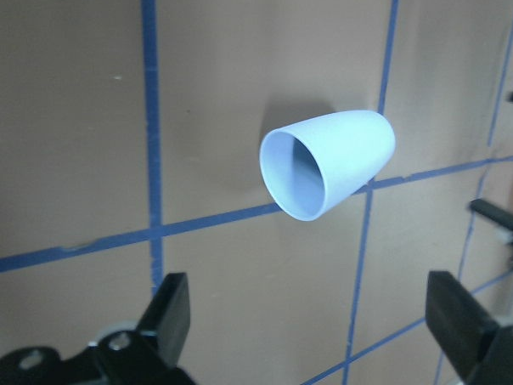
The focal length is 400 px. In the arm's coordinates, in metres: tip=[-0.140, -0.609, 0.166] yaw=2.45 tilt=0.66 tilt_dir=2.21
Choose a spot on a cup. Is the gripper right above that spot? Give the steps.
Cup: pixel (319, 159)
Spot straight below the gripper: (157, 170)
Error right in the picture ≈ 0.096 m
Error up in the picture ≈ 0.005 m
Picture right, in the arm's axes = (cos(yaw), sin(yaw)) = (cos(2.45), sin(2.45)) = (-0.770, 0.638)
Picture up, in the arm's axes = (-sin(yaw), cos(yaw)) = (-0.638, -0.770)
Move = error right × picture right + error up × picture up = 0.096 × (-0.770, 0.638) + 0.005 × (-0.638, -0.770) = (-0.077, 0.057) m
Goal = tip + move = (-0.140, -0.609) + (-0.077, 0.057) = (-0.217, -0.552) m
Distance to move = √((-0.077)² + 0.057²) = 0.096 m
Lined up (within 0.02 m)? 0.096 ≥ 0.02, so no
